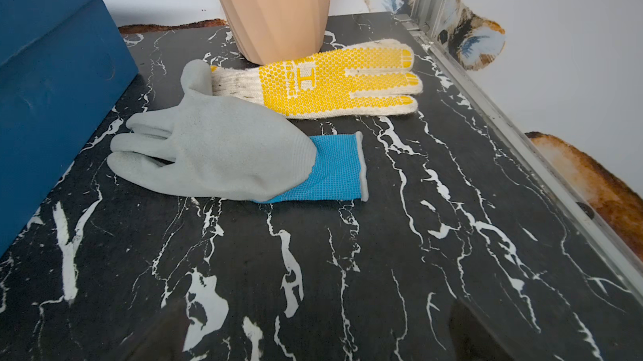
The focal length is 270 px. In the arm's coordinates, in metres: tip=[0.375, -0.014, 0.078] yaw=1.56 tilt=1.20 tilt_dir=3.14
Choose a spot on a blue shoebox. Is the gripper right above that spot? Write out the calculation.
Blue shoebox: at (44, 68)
Where the gripper would land: (322, 348)
Gap right in the picture ≈ -0.212 m
Gap up in the picture ≈ 0.153 m
Picture right, in the arm's axes = (cos(yaw), sin(yaw)) = (cos(1.56), sin(1.56)) = (0.011, 1.000)
Picture up, in the arm's axes = (-sin(yaw), cos(yaw)) = (-1.000, 0.011)
Move = gap right × picture right + gap up × picture up = -0.212 × (0.011, 1.000) + 0.153 × (-1.000, 0.011) = (-0.155, -0.210) m
Target = tip + move = (0.375, -0.014) + (-0.155, -0.210) = (0.220, -0.224) m
Distance to move = √((-0.155)² + (-0.210)²) = 0.261 m
Lined up (within 0.02 m)? 0.261 ≥ 0.02, so no
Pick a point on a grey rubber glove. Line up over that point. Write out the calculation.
Grey rubber glove: at (239, 154)
Where the gripper would land: (322, 348)
Gap right in the picture ≈ -0.063 m
Gap up in the picture ≈ 0.110 m
Picture right, in the arm's axes = (cos(yaw), sin(yaw)) = (cos(1.56), sin(1.56)) = (0.011, 1.000)
Picture up, in the arm's axes = (-sin(yaw), cos(yaw)) = (-1.000, 0.011)
Move = gap right × picture right + gap up × picture up = -0.063 × (0.011, 1.000) + 0.110 × (-1.000, 0.011) = (-0.111, -0.062) m
Target = tip + move = (0.375, -0.014) + (-0.111, -0.062) = (0.264, -0.076) m
Distance to move = √((-0.111)² + (-0.062)²) = 0.127 m
Lined up to begin with (within 0.02 m)? 0.127 ≥ 0.02, so no
